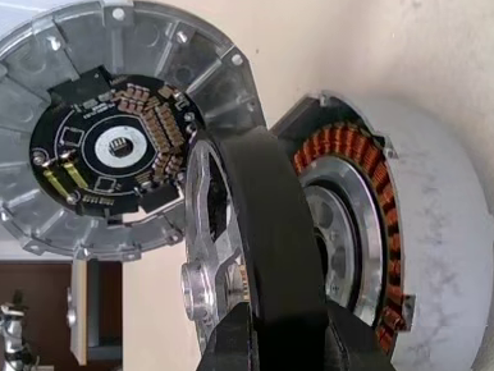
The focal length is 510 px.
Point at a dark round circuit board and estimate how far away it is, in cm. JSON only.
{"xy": [113, 136], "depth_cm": 15.2}
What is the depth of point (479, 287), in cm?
10.8
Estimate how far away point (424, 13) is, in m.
0.138
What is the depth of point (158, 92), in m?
0.146
